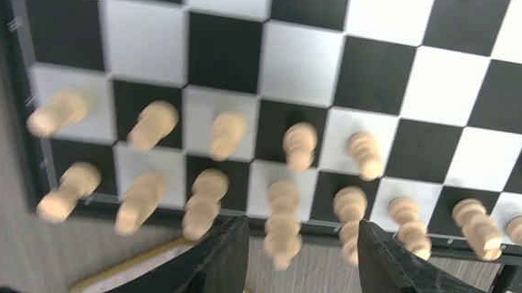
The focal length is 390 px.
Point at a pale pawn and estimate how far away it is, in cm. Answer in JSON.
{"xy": [65, 110], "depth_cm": 17.9}
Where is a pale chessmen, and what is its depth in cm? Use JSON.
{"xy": [79, 181], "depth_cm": 20.1}
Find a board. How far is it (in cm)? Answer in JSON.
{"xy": [465, 57], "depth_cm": 18.6}
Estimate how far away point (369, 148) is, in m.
0.20
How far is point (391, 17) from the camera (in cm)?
17.6
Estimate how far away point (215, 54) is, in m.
0.18
